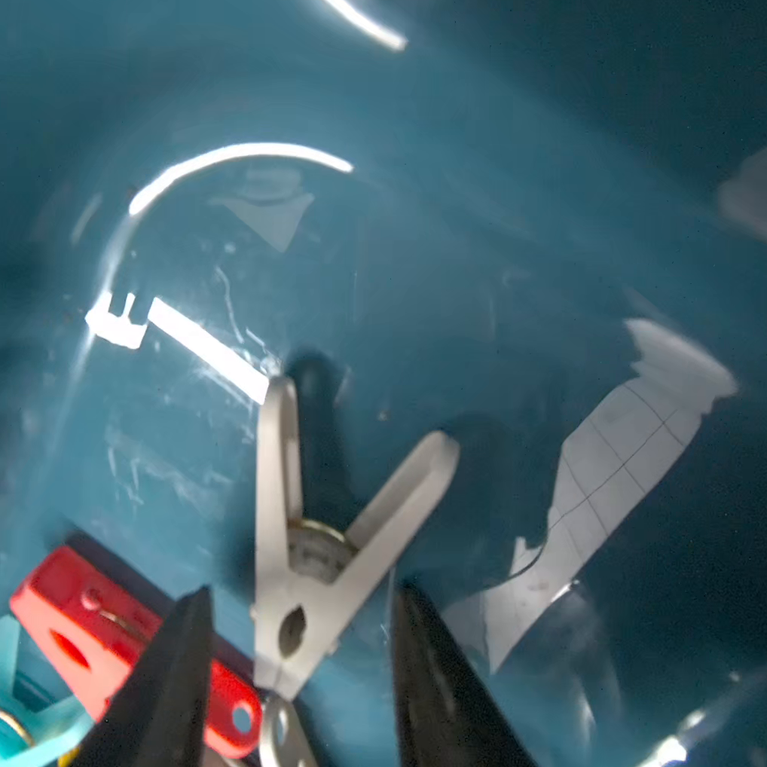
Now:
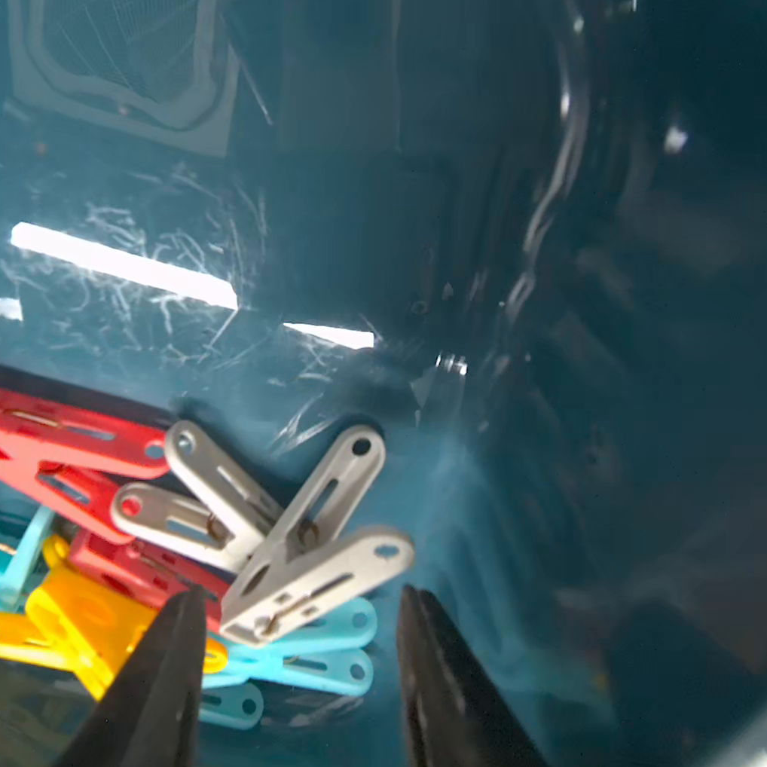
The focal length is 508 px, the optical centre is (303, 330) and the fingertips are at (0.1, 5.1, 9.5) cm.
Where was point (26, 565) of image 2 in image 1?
[36, 766]
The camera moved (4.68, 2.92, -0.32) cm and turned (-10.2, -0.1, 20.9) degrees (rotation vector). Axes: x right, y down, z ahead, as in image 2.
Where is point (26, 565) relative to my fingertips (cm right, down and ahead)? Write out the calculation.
Match in image 1: (36, 766)
Lens distortion: small
Without the rotation = (36, 766) rotated by (10.2, 0.1, -20.9) degrees = (207, 684)
Shift in x = 207 - 26 = 181 px
Pixels from centre = 207 - 303 = -96 px
Depth = (focal length * move right - pixels from centre * move ahead) / shift = (508 * 4.68 - (-96) * (-0.32)) / 181 = (2377.44 - 30.72) / 181 = 2346.72 / 181 = 13.0 cm
Right of the camera: about -7.1 cm
Down from the camera: about 5.6 cm
Offset = (right, down, depth) - fingertips = (-7.1, 5.6, 13.0) - (0.1, 5.1, 9.5) = (-7.2, 0.5, 3.5) cm
Would the fingertips close on that exact spot? no
